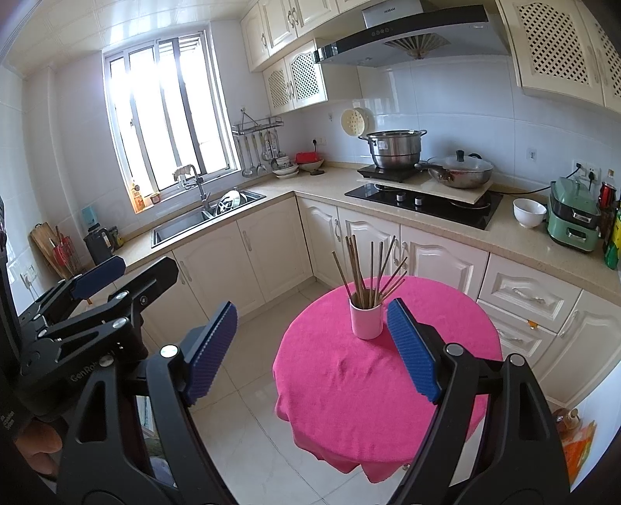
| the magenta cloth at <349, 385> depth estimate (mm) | 447 |
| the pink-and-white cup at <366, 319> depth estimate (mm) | 521 |
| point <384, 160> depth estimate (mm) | 1113 |
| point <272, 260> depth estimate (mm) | 1600 |
